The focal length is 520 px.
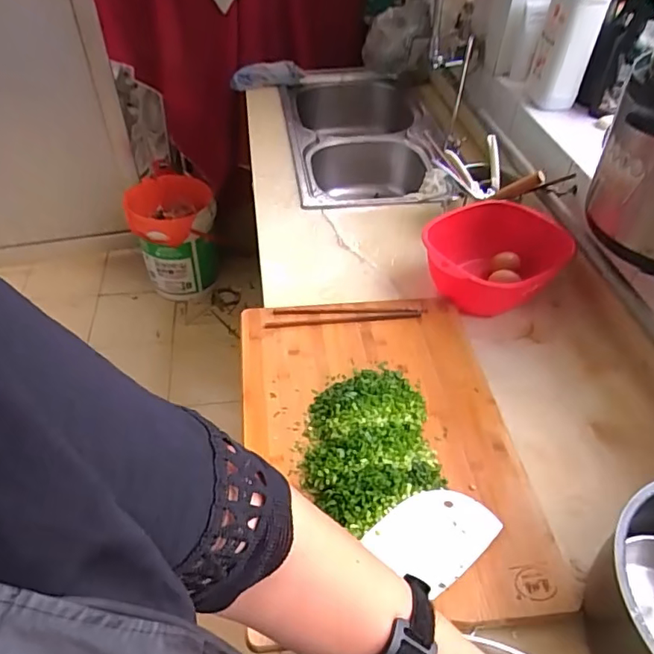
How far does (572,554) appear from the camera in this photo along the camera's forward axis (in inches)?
22.91

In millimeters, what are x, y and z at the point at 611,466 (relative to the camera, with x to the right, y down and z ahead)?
(364, 179, 666)

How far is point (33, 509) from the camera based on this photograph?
0.505ft

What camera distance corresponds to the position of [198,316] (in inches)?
77.90

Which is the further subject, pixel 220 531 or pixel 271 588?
pixel 271 588

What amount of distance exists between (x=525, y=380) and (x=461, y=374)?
0.103m

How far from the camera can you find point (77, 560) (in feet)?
0.551

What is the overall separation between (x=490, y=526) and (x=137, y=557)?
1.543 feet

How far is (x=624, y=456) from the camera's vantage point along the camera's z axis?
0.677 m

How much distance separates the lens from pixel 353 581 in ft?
0.984

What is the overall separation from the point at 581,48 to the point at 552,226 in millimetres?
438

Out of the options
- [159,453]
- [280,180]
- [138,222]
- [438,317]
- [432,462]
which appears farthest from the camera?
[138,222]

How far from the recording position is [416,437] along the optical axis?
640 millimetres

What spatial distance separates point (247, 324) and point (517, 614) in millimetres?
520

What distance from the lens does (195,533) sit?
0.776 ft

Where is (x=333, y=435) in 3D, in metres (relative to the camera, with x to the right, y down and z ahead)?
(0.008, 0.134, 0.636)

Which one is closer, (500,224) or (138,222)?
(500,224)

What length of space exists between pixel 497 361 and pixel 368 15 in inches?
54.72

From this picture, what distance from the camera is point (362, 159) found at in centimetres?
136.2

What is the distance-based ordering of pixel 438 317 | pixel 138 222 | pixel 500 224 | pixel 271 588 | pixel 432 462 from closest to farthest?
1. pixel 271 588
2. pixel 432 462
3. pixel 438 317
4. pixel 500 224
5. pixel 138 222

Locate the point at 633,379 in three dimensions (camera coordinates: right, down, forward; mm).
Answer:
(441, 78, 761)

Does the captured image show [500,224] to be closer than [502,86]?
Yes

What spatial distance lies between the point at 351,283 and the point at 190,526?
735 millimetres
